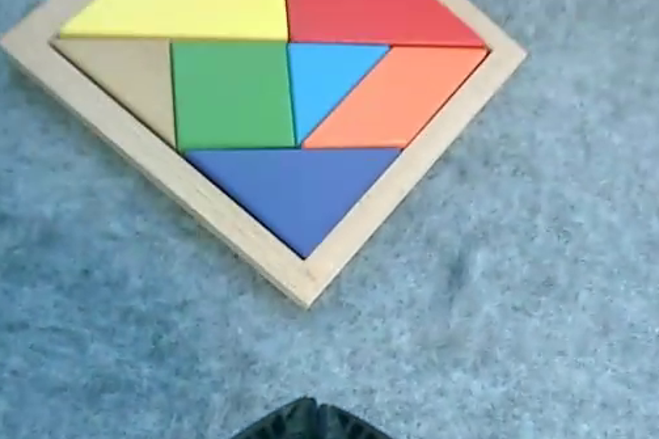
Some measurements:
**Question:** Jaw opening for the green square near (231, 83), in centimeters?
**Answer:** About 3.5 centimeters

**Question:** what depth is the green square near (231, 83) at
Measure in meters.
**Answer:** About 0.184 meters

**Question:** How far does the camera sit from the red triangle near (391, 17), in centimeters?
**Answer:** About 19.9 centimeters

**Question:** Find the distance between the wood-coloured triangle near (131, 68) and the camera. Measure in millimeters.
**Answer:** About 180 millimeters

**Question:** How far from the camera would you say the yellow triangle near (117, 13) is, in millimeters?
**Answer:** About 182 millimeters

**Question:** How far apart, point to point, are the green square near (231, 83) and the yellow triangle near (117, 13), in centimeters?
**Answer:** About 4.0 centimeters

